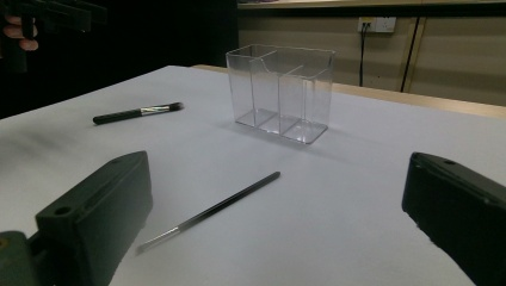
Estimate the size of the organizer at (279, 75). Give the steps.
Physical span ≈ 13.4 cm
Edge pixels: (230, 90), (331, 98)
Span in the image = √((331 − 230)² + (98 − 90)²) = 101 px
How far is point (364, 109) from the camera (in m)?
0.390
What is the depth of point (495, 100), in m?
1.182
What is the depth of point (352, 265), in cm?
18.3
